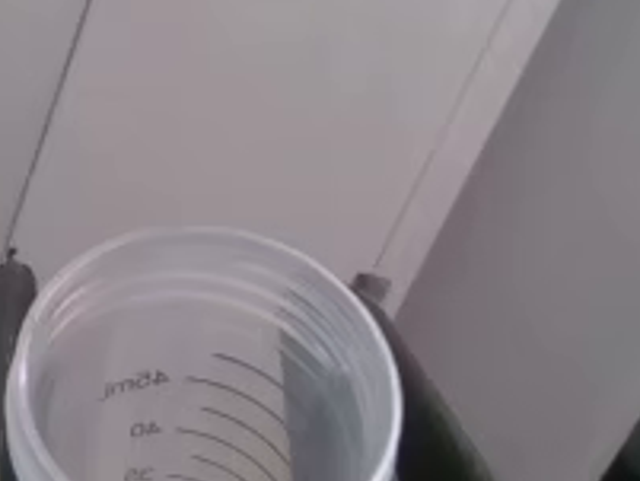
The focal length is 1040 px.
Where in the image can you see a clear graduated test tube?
(202, 457)

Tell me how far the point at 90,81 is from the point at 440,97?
1.187ft

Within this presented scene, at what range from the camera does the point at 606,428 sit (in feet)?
3.094

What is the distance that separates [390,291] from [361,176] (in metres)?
0.087

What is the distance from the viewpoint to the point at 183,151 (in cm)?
89.0

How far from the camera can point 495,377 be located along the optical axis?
3.170ft

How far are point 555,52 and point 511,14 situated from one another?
187 millimetres

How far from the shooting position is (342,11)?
0.797 m

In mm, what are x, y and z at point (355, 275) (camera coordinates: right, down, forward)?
(22, 27, 790)

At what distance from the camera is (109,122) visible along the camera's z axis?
37.21 inches

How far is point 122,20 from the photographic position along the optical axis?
939mm

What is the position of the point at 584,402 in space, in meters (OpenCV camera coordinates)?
(0.217, 0.141, 0.943)

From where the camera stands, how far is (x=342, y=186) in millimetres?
788

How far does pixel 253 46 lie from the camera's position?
0.846 m
